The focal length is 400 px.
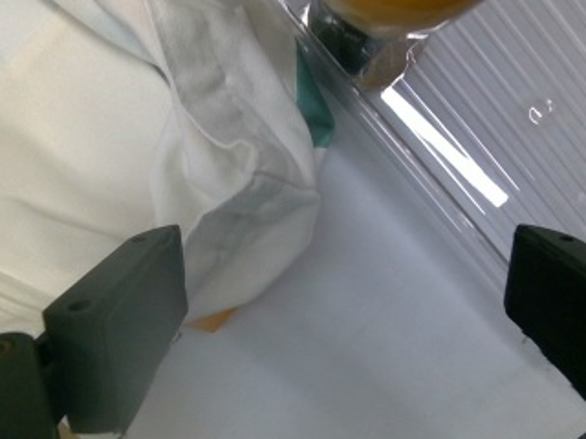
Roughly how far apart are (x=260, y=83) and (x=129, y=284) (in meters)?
0.11

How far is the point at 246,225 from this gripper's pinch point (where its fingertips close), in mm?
53

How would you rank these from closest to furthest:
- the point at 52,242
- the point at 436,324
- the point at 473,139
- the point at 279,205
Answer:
1. the point at 279,205
2. the point at 52,242
3. the point at 473,139
4. the point at 436,324

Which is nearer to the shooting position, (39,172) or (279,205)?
(279,205)

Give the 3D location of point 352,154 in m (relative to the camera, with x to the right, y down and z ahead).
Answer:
(0.035, -0.037, 0.228)

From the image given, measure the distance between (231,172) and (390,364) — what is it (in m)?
0.18

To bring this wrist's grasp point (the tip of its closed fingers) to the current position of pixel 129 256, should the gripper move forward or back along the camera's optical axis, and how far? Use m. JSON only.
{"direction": "back", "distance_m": 0.030}

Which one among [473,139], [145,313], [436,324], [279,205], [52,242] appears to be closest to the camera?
[145,313]

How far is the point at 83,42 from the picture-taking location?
223 mm

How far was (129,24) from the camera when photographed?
152 mm

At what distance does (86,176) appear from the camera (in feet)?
0.78

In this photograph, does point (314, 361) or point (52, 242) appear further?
point (314, 361)

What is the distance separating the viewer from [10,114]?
0.763ft

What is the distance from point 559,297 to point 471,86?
17.1 cm

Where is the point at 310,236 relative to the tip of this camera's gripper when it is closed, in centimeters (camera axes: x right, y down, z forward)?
(-0.6, -0.1, 6.9)

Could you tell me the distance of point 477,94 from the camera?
0.22 m

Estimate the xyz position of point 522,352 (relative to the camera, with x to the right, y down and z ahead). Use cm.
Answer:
(14.5, 8.4, 24.3)

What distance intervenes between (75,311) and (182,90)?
0.323ft

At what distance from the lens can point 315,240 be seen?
0.24 m

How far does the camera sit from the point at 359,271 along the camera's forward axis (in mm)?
241

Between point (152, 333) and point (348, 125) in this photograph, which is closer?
point (152, 333)

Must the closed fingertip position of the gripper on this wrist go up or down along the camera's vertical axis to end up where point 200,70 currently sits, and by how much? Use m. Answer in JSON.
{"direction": "up", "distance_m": 0.063}

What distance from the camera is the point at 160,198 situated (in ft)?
0.61

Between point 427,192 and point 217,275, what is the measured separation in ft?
0.43

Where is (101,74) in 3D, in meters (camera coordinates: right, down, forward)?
(-0.107, -0.082, 0.226)

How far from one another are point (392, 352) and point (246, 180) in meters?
0.17

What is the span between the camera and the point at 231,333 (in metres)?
0.25
